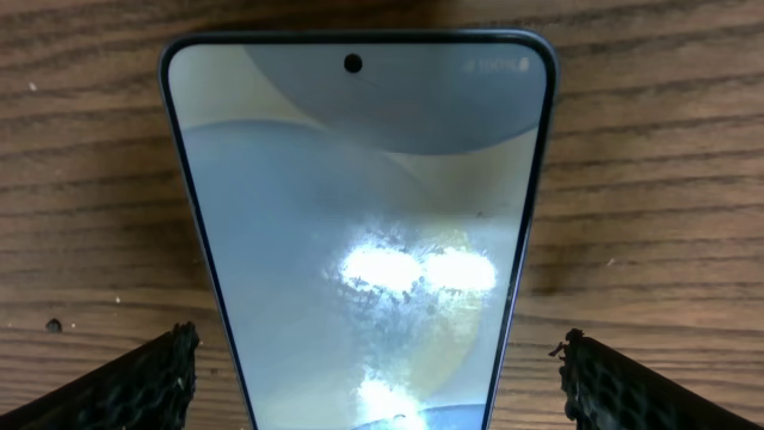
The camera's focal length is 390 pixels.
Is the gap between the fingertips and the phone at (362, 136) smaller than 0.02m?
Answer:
no
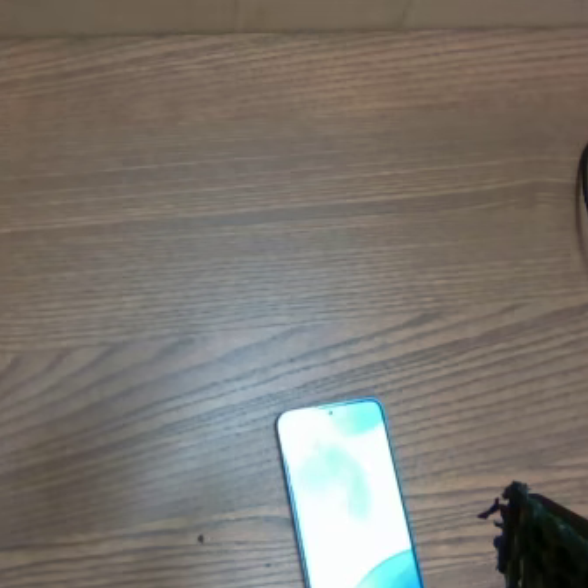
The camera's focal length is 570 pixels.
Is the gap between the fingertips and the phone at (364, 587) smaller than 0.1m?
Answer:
no
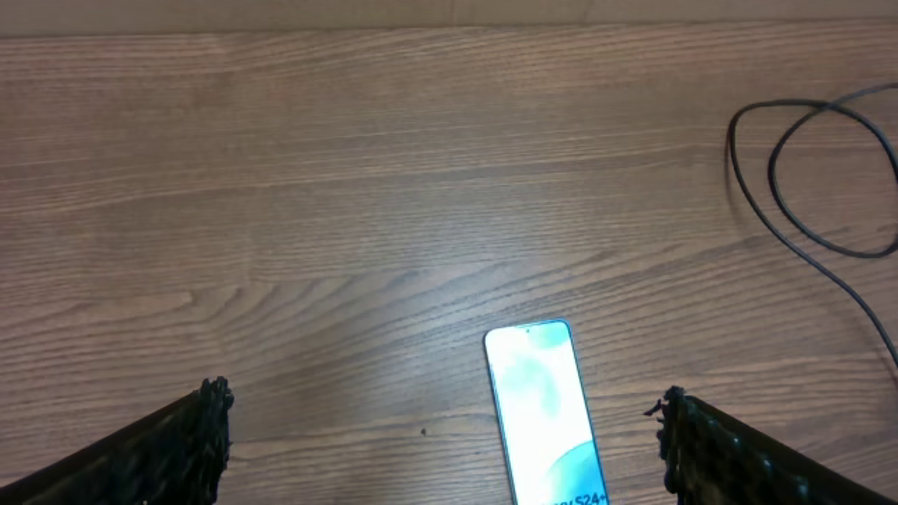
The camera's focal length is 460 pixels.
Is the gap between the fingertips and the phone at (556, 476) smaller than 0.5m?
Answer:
yes
